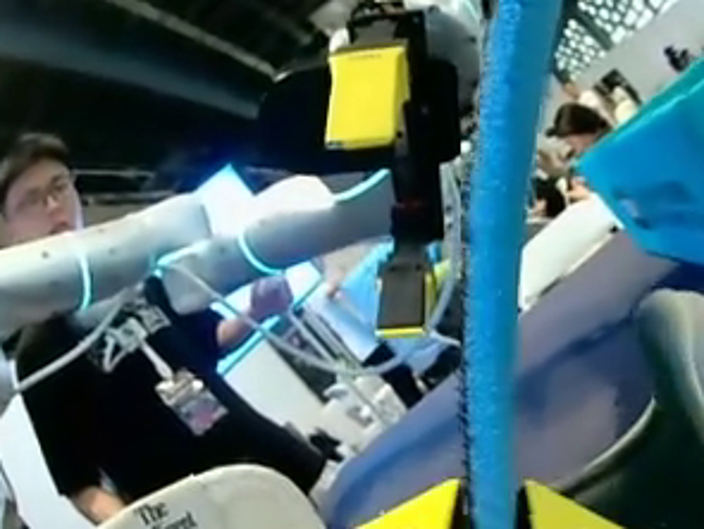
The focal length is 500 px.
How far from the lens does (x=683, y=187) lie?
0.942 ft

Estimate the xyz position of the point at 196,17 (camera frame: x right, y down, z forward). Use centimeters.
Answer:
(-208.1, -296.9, 547.4)

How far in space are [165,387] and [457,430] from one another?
1.952ft

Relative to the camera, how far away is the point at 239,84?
259.92 inches

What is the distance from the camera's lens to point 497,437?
0.08 m

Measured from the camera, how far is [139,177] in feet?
21.48

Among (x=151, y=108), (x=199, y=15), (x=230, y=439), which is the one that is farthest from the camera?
(x=151, y=108)

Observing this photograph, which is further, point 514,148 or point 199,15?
point 199,15

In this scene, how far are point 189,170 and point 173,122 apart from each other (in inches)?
30.19

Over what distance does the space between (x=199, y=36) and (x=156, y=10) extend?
76.9 cm

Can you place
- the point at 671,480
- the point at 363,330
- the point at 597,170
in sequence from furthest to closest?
the point at 363,330 → the point at 597,170 → the point at 671,480

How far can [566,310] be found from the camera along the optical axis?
0.61 m

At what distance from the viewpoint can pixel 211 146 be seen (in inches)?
276.49

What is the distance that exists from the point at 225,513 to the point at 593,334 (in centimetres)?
43.5

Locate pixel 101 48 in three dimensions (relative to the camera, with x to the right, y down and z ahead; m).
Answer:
(-2.957, -2.358, 4.767)

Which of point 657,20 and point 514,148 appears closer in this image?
point 514,148

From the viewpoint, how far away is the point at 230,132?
7.03 m

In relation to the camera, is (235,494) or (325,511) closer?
(235,494)

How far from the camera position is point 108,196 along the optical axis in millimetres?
6532

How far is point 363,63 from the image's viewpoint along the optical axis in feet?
0.59

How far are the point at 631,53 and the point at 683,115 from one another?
7.80 metres

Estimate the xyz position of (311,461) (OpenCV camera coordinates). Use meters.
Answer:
(-0.097, 0.390, 0.964)

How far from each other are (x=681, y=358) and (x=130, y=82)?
646.3cm
